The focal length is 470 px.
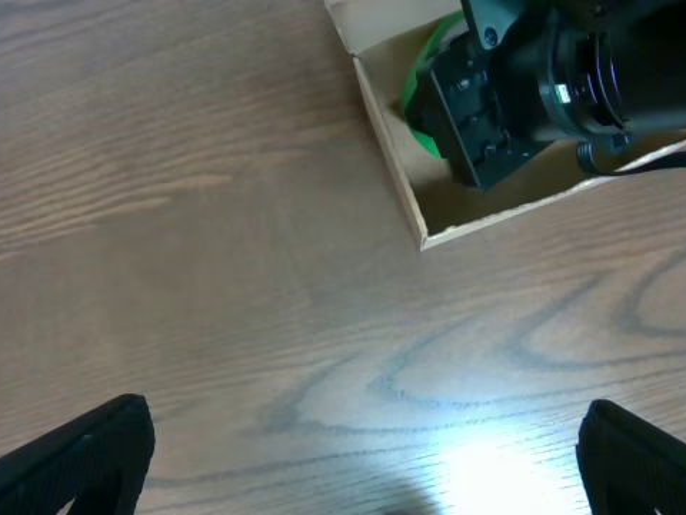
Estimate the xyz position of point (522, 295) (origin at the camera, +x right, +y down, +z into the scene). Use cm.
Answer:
(15.0, 3.2, 38.2)

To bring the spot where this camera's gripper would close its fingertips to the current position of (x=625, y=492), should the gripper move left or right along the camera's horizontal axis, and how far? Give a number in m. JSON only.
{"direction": "right", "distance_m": 0.047}

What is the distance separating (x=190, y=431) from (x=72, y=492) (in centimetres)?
36.8

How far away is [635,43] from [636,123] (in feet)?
0.090

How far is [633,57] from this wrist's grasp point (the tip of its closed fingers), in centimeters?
14.4

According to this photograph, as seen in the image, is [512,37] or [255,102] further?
[255,102]

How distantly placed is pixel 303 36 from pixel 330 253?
203mm

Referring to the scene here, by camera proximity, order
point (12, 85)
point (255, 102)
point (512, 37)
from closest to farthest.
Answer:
point (512, 37)
point (255, 102)
point (12, 85)

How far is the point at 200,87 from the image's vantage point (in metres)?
0.439

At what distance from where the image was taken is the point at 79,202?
44.7 centimetres

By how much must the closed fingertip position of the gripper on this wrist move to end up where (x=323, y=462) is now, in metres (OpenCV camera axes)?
(-0.019, 0.140, 0.299)

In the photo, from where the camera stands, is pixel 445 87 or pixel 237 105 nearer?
pixel 445 87

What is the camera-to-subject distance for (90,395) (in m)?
0.429

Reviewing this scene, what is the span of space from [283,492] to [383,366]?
5.43 inches

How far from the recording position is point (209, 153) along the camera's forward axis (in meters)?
0.432

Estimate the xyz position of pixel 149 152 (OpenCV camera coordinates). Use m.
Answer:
(-0.181, -0.098, 0.441)

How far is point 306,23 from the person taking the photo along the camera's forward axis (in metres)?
0.429

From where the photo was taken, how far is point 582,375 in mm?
370

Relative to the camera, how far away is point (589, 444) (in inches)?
3.54

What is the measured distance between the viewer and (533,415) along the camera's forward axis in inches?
14.69

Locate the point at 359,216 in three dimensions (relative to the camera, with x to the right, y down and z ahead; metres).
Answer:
(0.015, -0.036, 0.407)

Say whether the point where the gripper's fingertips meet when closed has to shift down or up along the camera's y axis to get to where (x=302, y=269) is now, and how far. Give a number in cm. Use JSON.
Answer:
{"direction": "up", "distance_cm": 2.3}

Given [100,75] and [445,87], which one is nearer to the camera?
[445,87]

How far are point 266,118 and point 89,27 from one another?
20.6 cm

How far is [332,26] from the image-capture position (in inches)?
16.77

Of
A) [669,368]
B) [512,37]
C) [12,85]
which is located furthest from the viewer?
[12,85]

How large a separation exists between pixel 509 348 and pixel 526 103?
0.241 metres
